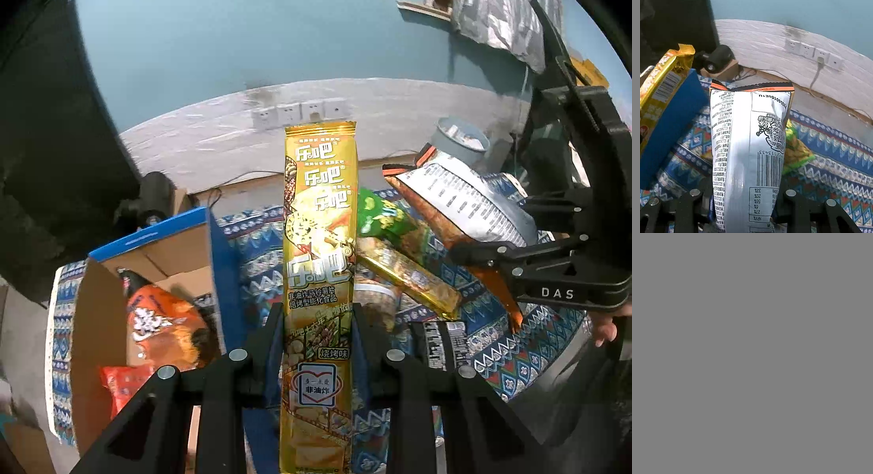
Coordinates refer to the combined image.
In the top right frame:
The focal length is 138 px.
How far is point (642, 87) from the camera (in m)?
0.113
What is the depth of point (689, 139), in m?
0.304
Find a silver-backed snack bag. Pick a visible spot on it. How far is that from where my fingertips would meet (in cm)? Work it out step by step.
Where the fingertips would meet: pixel (743, 170), depth ~ 12.9 cm
Silver-backed snack bag: pixel (748, 157), depth ~ 7.5 cm
Ahead = object depth - fingertip depth = 7.5 - 12.9 = -5.4 cm
Right of the fingertips ~ 0.2 cm
Down from the fingertips ~ -2.3 cm
Straight-line distance = sqrt(ahead**2 + right**2 + down**2) = sqrt((-5.4)**2 + 0.2**2 + (-2.3)**2) = 5.9 cm
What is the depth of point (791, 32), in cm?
55.0
